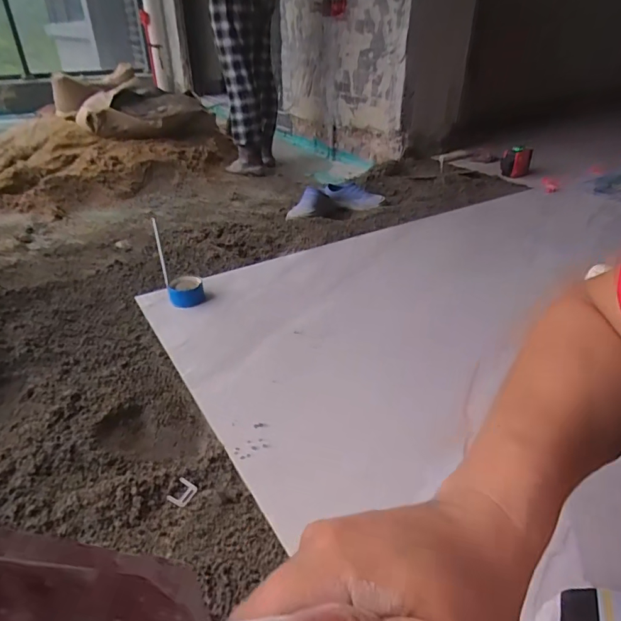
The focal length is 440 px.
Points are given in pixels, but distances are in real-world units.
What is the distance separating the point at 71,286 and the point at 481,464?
1.033 m

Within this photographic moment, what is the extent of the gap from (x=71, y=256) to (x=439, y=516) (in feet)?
4.697

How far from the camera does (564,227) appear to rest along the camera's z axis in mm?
1294

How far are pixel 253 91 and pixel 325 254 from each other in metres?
1.067

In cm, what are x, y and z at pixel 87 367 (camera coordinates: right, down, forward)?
(-40.1, 10.2, 80.0)

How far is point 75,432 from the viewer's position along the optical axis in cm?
67.1

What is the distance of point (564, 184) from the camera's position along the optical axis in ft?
5.296

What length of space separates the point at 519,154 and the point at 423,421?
138.8 cm

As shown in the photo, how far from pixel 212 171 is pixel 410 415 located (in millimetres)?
1644

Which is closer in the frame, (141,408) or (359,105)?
(141,408)

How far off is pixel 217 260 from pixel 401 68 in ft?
3.630

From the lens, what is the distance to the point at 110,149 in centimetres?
187.8

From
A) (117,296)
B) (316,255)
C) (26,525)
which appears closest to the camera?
(26,525)

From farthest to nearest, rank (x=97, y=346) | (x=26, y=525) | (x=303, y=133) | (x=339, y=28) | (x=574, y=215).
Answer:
(x=303, y=133) > (x=339, y=28) > (x=574, y=215) > (x=97, y=346) > (x=26, y=525)

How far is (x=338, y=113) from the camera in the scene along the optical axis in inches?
79.25

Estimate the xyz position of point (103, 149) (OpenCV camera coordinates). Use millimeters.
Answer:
(-883, -684, 1895)

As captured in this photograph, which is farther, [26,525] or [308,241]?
[308,241]

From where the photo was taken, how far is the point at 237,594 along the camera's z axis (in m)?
0.474

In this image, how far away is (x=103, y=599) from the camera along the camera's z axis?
0.146m

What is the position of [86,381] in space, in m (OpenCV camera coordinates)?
(-0.386, 0.123, 0.767)

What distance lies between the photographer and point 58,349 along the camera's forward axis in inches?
32.93

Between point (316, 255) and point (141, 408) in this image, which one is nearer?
point (141, 408)

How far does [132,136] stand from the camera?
195.9 centimetres
